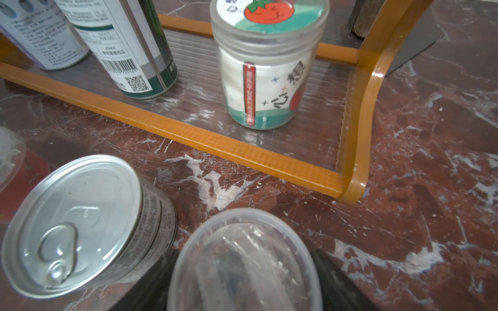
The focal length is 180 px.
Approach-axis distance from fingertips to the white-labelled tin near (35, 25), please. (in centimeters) 17.9 centimeters
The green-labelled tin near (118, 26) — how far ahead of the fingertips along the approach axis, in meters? 0.116 meters
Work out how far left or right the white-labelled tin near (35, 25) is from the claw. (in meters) left 0.242 meters
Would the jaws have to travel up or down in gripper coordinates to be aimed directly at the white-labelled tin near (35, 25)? up
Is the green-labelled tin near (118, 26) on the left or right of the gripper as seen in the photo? left
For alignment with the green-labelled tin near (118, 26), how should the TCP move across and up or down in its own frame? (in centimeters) left 10.8 centimeters and up 11.4 centimeters
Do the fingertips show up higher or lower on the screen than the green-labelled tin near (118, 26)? lower
